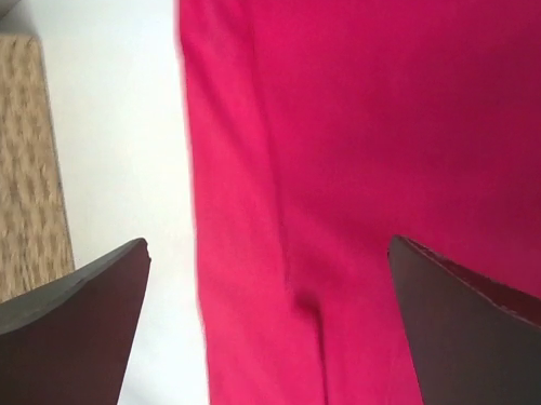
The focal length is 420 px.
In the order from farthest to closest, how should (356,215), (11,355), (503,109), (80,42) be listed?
(80,42)
(356,215)
(503,109)
(11,355)

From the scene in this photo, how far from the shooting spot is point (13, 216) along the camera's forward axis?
1.560ft

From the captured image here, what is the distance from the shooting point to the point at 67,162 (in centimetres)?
48.8

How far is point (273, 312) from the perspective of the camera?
263mm

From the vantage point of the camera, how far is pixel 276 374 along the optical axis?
10.78 inches

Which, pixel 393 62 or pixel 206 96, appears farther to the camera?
pixel 206 96

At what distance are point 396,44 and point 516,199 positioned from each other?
7.8 centimetres

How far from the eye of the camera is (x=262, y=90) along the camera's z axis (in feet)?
0.777

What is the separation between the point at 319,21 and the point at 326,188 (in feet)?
0.267

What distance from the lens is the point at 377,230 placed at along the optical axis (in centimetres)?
19.7

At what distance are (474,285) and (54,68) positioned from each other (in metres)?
0.495

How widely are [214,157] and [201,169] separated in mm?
18

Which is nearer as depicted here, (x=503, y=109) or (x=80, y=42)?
(x=503, y=109)

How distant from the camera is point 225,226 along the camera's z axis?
28.4cm

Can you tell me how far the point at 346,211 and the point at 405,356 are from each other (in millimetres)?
74

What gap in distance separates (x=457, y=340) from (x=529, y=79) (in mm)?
98

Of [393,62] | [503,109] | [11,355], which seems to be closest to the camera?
[11,355]

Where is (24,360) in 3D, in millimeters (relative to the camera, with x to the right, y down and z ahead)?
(-45, 29, 76)

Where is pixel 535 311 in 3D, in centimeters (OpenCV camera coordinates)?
(5.1, 2.1, 8.0)

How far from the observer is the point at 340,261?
21.8 centimetres

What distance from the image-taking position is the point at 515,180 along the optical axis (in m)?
0.149

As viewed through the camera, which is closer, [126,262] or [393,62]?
[126,262]

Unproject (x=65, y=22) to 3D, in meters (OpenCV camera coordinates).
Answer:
(-0.206, -0.182, 0.419)
